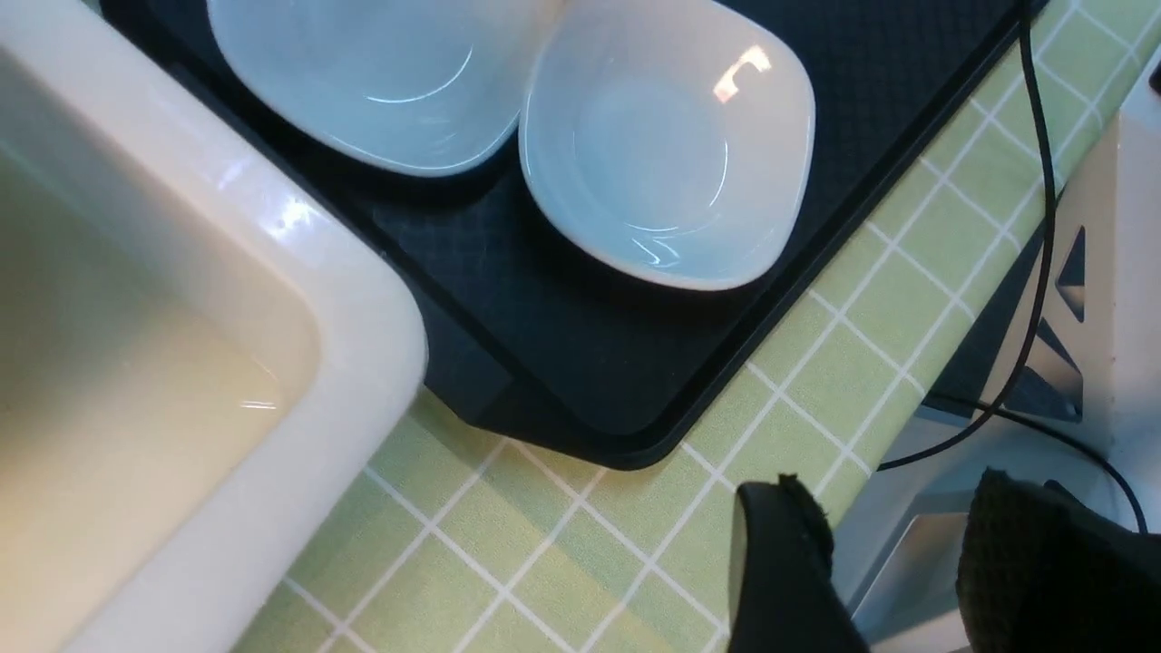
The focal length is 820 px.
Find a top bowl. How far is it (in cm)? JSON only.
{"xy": [667, 119], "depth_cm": 36.8}
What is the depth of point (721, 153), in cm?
36.9
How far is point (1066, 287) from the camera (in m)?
0.520
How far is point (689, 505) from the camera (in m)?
0.343
